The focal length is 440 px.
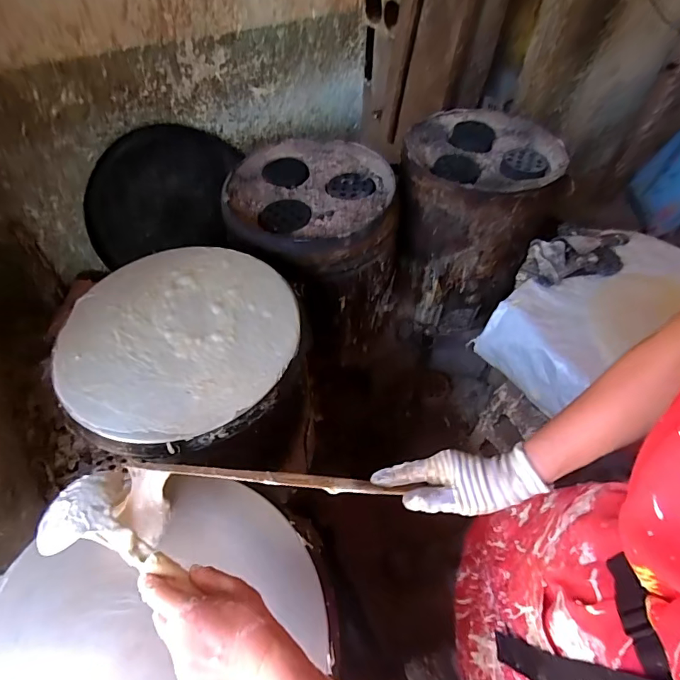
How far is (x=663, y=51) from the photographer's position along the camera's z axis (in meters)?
1.635

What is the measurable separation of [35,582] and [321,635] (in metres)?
0.322

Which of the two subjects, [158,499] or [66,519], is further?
[158,499]

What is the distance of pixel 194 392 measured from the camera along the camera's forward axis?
612 mm

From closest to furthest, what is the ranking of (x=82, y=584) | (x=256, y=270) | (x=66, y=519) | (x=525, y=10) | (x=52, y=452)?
(x=66, y=519)
(x=82, y=584)
(x=256, y=270)
(x=52, y=452)
(x=525, y=10)

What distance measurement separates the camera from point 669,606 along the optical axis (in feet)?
0.859

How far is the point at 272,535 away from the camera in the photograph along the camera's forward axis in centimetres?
52.5

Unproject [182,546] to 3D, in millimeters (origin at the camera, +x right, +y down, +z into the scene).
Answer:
(-183, 240, 513)

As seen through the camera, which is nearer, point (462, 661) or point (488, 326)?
point (462, 661)

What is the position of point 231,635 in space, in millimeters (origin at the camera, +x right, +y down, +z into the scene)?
(-83, 228, 339)

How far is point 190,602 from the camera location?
0.349m

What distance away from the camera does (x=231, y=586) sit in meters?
0.372

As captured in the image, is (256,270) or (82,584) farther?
(256,270)

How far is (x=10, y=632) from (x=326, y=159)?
0.960m

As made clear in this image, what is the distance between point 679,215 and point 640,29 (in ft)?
2.237

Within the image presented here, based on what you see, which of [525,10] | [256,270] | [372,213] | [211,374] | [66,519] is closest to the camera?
[66,519]

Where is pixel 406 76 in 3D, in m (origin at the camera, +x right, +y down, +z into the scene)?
(0.332, -1.320, 2.211)

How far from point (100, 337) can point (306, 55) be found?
2.568ft

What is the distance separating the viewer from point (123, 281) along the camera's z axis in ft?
2.461

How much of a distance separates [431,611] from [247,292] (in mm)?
921

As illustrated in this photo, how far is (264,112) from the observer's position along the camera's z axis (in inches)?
41.67

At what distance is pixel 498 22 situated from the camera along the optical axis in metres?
1.679

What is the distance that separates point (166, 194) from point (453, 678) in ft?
4.430
